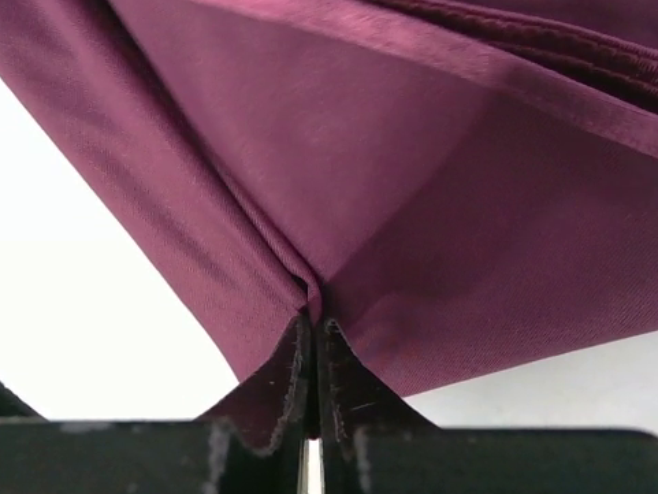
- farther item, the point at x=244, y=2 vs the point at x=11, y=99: point at x=11, y=99
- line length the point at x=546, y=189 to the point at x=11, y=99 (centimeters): 15.5
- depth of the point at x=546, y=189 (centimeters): 12.5
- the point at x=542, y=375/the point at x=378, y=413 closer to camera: point at x=378, y=413
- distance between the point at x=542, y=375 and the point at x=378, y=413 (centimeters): 8.0
